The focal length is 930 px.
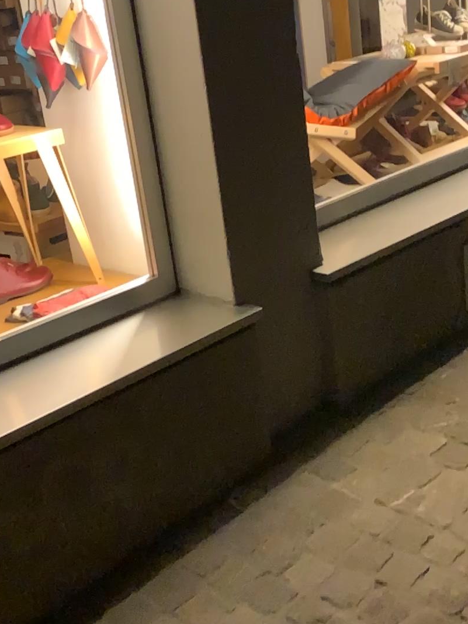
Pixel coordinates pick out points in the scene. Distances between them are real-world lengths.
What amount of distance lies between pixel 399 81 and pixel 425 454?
5.22 ft

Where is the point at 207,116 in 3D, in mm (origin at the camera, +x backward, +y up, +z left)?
(-2241, 473, 66)

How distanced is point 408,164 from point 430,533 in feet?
5.33

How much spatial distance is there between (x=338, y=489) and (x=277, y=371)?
37 cm

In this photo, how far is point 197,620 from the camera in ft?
6.49

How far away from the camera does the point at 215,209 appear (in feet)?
7.67

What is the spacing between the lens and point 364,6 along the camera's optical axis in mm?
4567

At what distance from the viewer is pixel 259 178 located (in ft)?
7.88

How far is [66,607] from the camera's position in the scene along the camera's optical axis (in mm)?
2061

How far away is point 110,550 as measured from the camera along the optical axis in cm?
218

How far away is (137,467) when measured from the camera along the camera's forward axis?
2183 millimetres

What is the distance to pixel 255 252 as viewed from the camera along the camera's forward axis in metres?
2.45

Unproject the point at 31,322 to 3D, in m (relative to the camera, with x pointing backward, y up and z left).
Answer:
(-2.35, -0.03, 0.51)

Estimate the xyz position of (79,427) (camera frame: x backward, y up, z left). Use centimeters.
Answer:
(-204, -25, 33)

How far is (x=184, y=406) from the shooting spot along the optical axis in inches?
89.5

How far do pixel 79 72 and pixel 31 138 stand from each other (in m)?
0.23
